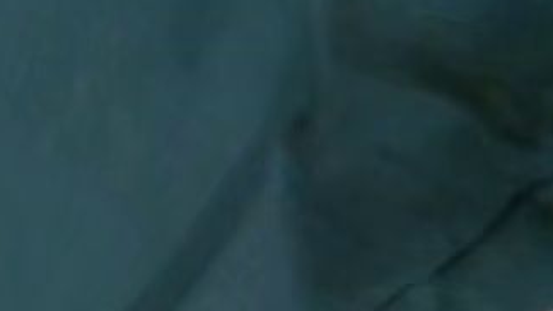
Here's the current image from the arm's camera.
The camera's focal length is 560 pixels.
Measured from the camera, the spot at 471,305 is 18.1 centimeters away.
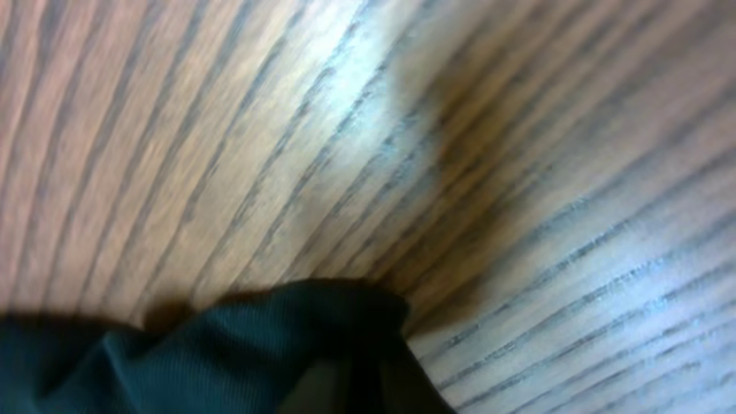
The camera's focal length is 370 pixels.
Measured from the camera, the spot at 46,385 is 13.2 centimeters away.
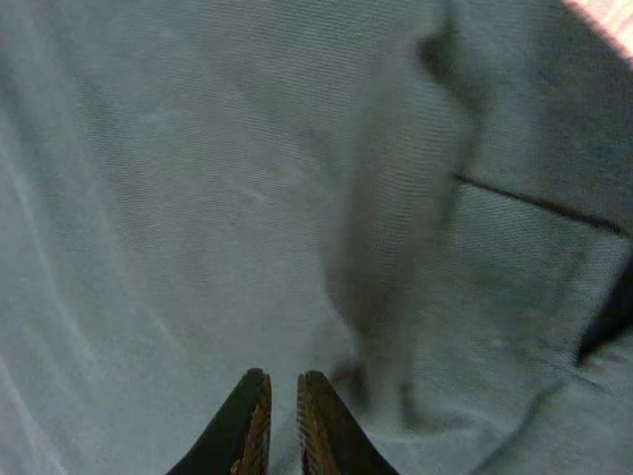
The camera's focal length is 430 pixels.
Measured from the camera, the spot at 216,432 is 6.3 centimeters away.
